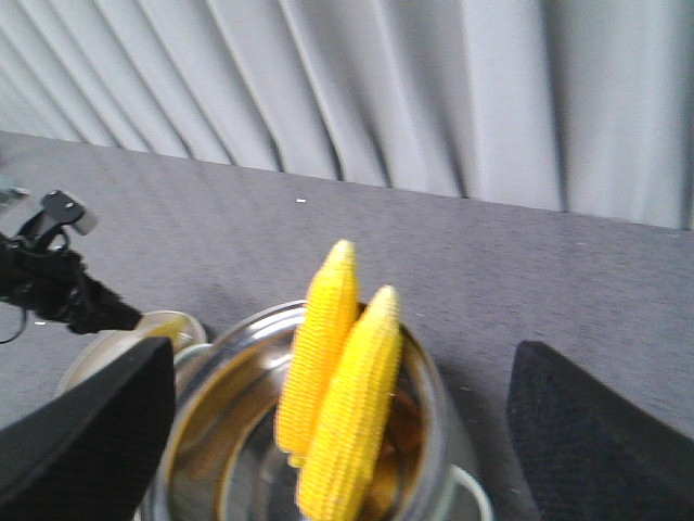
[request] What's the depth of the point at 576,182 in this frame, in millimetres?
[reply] 631 millimetres.
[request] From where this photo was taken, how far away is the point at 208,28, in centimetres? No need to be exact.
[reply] 80 centimetres.
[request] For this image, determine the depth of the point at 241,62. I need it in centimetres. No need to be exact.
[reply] 78 centimetres.
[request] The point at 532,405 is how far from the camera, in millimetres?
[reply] 109 millimetres.
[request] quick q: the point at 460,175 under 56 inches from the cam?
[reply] Yep.
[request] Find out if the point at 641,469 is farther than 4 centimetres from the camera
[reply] Yep.
